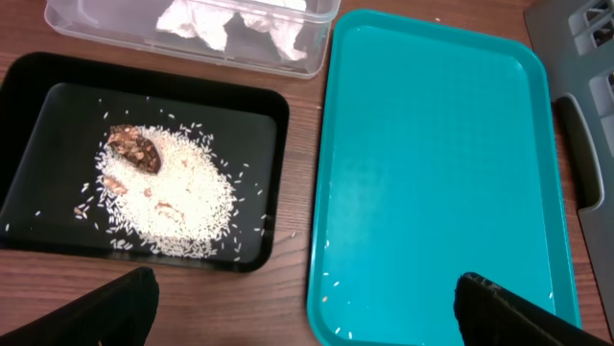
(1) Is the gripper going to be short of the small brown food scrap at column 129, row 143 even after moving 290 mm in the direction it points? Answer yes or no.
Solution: no
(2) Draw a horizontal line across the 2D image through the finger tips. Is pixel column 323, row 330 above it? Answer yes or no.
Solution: No.
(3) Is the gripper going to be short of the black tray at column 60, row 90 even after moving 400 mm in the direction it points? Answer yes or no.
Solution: no
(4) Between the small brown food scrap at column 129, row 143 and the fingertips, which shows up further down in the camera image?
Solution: The fingertips are further down in the camera image.
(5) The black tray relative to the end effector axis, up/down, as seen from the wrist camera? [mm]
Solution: Target offset 7 mm up.
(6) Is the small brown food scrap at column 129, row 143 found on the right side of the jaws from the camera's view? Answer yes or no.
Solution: no
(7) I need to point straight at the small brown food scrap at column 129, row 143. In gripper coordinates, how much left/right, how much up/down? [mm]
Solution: You'd move 176 mm left and 35 mm down.
